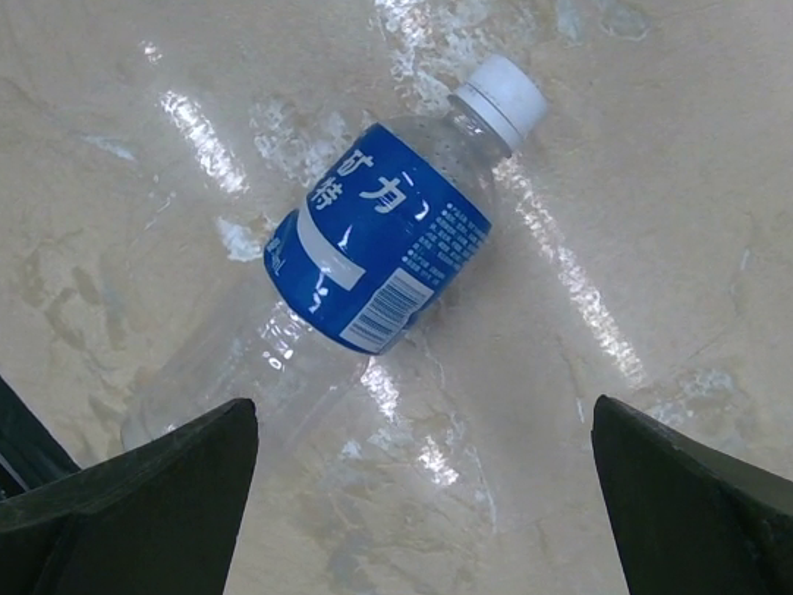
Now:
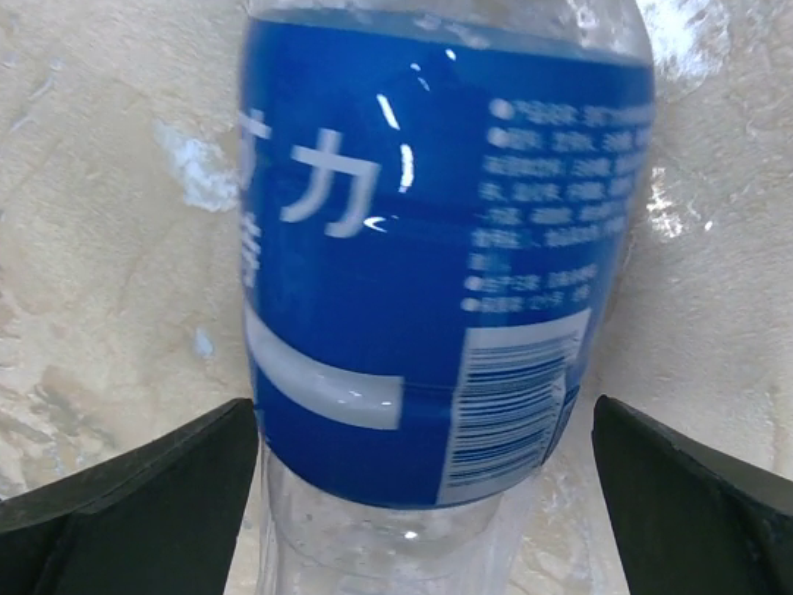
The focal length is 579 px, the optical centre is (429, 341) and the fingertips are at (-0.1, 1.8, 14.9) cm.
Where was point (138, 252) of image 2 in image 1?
[203, 288]
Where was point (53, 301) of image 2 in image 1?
[150, 323]
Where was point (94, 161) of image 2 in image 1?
[185, 240]
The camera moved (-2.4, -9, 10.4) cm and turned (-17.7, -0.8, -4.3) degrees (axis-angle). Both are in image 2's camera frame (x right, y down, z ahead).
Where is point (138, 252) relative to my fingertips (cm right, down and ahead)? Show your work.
Match in image 1: (203, 288)
Lens distortion: small
Corrected for the turn = (203, 288) rotated by (17.7, 0.8, 4.3) degrees = (205, 78)
Parallax in y = 78 - 252 = -174 px
Pixels from centre = 78 - 341 = -263 px
Depth = (focal length * move down - pixels from centre * move ahead) / parallax = (579 * (-9) - (-263) * 10.4) / (-174) = (-5211 - (-2735.2)) / (-174) = -2475.8 / (-174) = 14.2 cm
Right of the camera = (x - centre x) * depth / focal length = (138 - 429) * 14.2 / 579 = -7.1 cm
Down from the camera = (y - centre y) * depth / focal length = (252 - 341) * 14.2 / 579 = -2.2 cm
Offset = (right, down, depth) - fingertips = (-7.1, -2.2, 14.2) - (-0.1, 1.8, 14.9) = (-7.0, -4.0, -0.7) cm
Would the fingertips close on that exact spot? no
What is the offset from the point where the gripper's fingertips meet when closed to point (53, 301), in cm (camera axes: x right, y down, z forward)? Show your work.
Match in image 1: (150, 323)
Lens distortion: small
Corrected for the turn = (150, 323) rotated by (17.7, 0.8, 4.3) degrees = (151, 115)
Parallax in y = 115 - 301 = -186 px
Pixels from centre = 115 - 341 = -226 px
Depth = (focal length * move down - pixels from centre * move ahead) / parallax = (579 * (-9) - (-226) * 10.4) / (-186) = (-5211 - (-2350.4)) / (-186) = -2860.6 / (-186) = 15.4 cm
Right of the camera = (x - centre x) * depth / focal length = (53 - 429) * 15.4 / 579 = -10.0 cm
Down from the camera = (y - centre y) * depth / focal length = (301 - 341) * 15.4 / 579 = -1.1 cm
Offset = (right, down, depth) - fingertips = (-10.0, -1.1, 15.4) - (-0.1, 1.8, 14.9) = (-9.9, -2.9, 0.5) cm
Would the fingertips close on that exact spot? no
